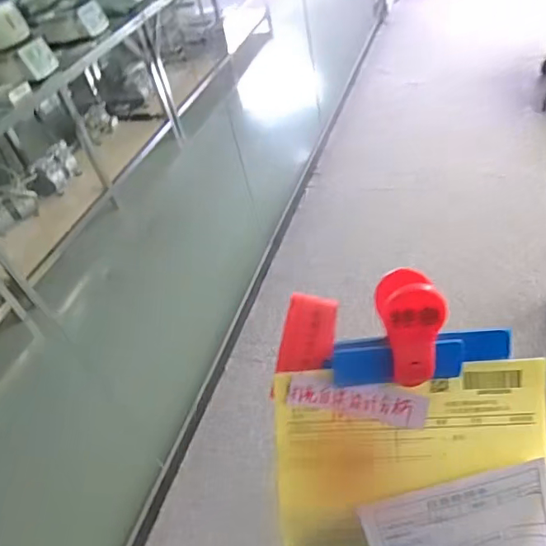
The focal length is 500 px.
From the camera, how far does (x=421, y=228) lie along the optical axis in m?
2.393

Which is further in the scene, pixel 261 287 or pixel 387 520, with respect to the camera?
pixel 261 287

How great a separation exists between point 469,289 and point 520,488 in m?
1.878

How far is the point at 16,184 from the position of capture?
2401 millimetres

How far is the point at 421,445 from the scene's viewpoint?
0.890 feet

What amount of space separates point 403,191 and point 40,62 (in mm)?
1825

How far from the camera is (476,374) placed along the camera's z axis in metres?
0.274

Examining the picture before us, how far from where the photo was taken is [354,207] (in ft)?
8.404

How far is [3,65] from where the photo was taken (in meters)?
2.131

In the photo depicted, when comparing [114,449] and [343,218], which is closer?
[114,449]

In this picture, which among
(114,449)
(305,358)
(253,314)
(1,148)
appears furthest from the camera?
(1,148)

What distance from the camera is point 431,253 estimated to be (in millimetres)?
2244

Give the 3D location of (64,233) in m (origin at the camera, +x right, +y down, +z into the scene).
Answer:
(-1.046, -0.197, 2.512)

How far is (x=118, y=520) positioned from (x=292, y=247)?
134.1cm

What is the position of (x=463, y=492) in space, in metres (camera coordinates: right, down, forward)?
(0.103, 0.119, 0.270)

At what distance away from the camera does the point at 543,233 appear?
2.161 metres

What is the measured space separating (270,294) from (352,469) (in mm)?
1830

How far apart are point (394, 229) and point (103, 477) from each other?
5.394ft

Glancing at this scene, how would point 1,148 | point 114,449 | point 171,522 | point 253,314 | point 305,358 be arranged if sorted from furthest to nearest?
point 1,148 → point 253,314 → point 114,449 → point 171,522 → point 305,358

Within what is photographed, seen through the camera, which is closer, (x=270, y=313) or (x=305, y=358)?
(x=305, y=358)

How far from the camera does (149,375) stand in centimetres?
173.0

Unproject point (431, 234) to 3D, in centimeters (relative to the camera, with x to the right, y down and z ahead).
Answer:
(74.8, -18.1, 235.6)

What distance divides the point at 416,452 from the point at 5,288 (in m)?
2.143
